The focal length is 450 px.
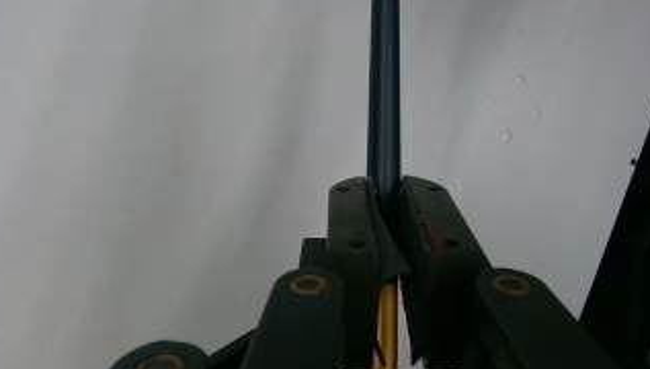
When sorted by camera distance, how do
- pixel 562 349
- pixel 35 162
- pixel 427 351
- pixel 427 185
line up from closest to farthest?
pixel 562 349, pixel 427 351, pixel 427 185, pixel 35 162

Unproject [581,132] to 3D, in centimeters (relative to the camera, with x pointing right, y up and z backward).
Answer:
(10.3, 2.1, -17.4)

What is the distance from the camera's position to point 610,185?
0.176 meters

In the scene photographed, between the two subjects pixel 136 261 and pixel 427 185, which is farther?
pixel 136 261

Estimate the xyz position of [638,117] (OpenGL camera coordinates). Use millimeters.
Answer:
(127, 27, -175)

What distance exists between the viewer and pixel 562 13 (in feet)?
0.565

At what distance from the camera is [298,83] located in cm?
17.0

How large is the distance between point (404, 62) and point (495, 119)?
4.2 centimetres

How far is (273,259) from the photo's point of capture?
0.173m

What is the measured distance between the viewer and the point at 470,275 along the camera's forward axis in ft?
0.245

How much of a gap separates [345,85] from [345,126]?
0.016 metres

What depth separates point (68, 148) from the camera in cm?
16.9

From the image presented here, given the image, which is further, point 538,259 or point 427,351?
point 538,259

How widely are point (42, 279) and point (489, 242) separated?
6.81 inches

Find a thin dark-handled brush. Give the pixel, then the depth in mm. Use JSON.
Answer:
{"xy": [384, 70], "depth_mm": 97}

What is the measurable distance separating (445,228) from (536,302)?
0.022m

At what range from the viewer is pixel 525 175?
0.572 feet

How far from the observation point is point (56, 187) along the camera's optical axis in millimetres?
169
